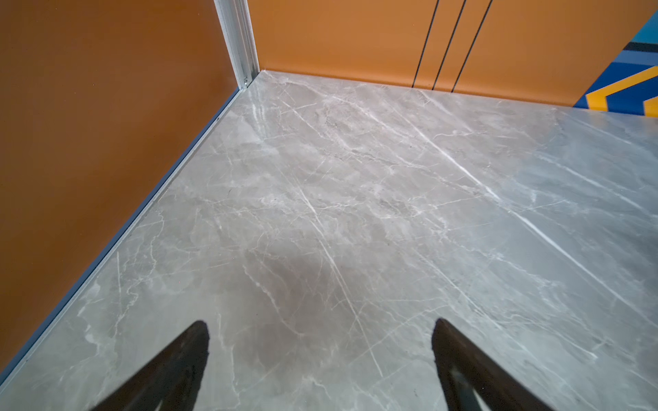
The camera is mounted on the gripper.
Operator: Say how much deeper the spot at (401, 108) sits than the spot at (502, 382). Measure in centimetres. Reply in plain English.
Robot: The camera's distance to the spot at (401, 108) is greater than its distance to the spot at (502, 382) by 31.4 cm.
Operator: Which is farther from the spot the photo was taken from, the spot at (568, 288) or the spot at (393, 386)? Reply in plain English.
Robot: As for the spot at (568, 288) and the spot at (393, 386), the farther away is the spot at (568, 288).
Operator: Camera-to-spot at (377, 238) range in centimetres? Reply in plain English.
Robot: The depth of the spot at (377, 238) is 24.1 cm.
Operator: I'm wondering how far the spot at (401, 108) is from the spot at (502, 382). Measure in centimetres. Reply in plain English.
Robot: As the crow flies, the spot at (502, 382) to the spot at (401, 108) is 37.6 cm.
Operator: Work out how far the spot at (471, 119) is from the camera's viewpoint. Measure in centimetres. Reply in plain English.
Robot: Relative to the camera, the spot at (471, 119) sits at a depth of 35.9 cm.
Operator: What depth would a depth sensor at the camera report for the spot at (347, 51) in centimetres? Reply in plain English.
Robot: Relative to the camera, the spot at (347, 51) sits at a depth of 43.3 cm.
